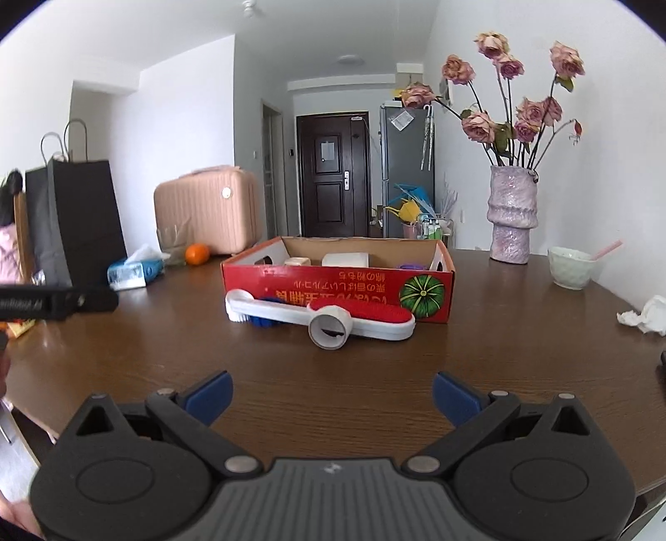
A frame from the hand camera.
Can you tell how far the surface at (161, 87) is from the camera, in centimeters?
Roughly 245.9 centimeters.

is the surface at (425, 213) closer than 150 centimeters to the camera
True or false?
False.

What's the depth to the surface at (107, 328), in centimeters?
Roughly 40.1 centimeters.

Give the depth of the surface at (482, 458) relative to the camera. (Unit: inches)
Roughly 2.1 inches.

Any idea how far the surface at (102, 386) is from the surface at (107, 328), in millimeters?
Roughly 184 millimeters.

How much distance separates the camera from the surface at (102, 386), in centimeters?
Roughly 26.2 centimeters.

